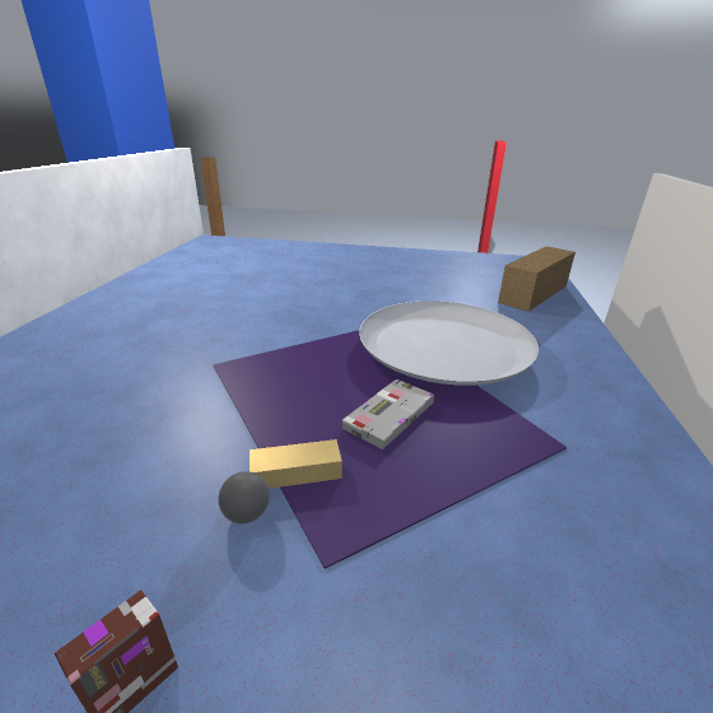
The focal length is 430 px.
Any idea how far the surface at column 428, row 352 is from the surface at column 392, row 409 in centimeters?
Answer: 16.5
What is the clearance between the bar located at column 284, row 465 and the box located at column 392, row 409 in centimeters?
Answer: 3.7
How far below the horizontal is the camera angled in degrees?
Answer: 30
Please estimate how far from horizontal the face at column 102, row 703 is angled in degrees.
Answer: 90
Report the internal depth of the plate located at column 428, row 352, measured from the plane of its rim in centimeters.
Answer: 1.9
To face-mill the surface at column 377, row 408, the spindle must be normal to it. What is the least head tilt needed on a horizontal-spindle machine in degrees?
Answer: 90
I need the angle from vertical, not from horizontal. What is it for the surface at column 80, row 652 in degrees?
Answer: 90
